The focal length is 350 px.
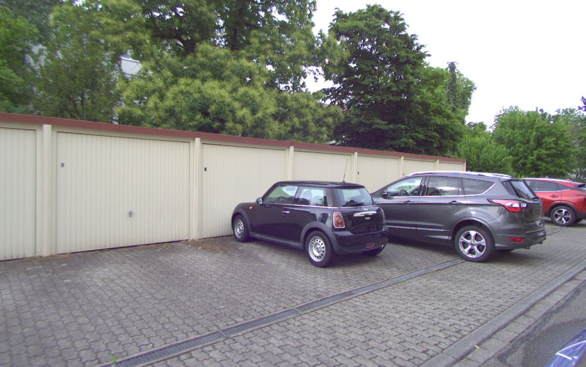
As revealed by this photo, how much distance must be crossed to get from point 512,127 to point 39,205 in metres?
53.3

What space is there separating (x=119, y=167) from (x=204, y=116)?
5841mm

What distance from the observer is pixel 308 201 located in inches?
272

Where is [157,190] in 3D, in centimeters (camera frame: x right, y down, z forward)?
(-290, 16, 746)

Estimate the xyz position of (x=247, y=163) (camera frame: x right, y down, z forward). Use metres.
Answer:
(-1.18, -0.50, 9.00)

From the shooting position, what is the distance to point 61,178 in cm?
631

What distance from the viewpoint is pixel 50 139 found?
612 cm

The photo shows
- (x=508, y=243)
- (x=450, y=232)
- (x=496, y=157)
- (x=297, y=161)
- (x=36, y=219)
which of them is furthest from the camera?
(x=496, y=157)

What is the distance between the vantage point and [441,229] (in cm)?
743

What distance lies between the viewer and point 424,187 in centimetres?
781

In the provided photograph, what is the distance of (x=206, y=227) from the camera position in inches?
325

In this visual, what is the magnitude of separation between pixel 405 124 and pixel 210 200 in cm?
1612

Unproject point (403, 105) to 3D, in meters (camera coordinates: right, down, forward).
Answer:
(6.38, -4.35, 20.52)

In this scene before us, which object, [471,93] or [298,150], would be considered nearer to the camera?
[298,150]

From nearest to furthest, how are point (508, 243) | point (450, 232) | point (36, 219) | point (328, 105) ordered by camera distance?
point (36, 219) < point (508, 243) < point (450, 232) < point (328, 105)

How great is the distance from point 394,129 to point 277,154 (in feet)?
40.5

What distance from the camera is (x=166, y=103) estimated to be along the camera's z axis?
10891 mm

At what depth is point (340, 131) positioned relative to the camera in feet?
76.8

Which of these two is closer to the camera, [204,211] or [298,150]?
[204,211]

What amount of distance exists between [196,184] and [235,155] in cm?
129

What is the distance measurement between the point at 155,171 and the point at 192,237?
1.66m

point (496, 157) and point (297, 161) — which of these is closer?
point (297, 161)

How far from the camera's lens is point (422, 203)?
25.2ft
